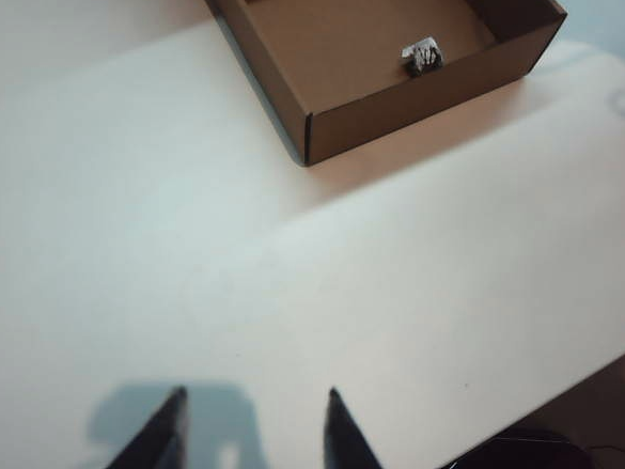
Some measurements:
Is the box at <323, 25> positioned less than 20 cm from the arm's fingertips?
nope
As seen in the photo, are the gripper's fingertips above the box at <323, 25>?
nope
